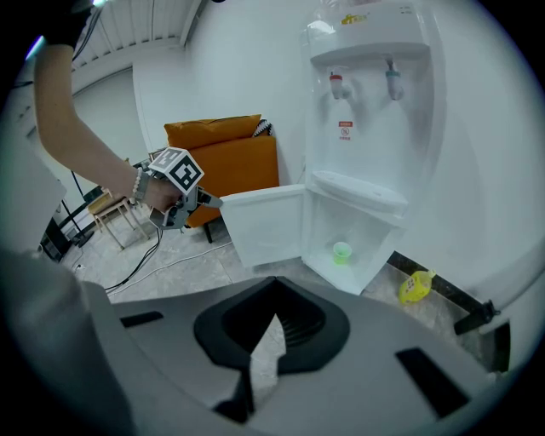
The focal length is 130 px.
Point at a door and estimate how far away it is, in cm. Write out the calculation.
Location: (265, 226)
Opposite edges: (229, 233), (301, 220)
Size in pixels = sqrt((301 - 229)^2 + (233 - 220)^2) = 73 px
Physical size ≈ 25.0 cm
Distance = focal length * physical size / size in pixels = 130 * 25.0 / 73 = 44.5 cm
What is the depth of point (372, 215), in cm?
24.6
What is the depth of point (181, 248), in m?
0.71
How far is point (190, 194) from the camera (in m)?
0.23
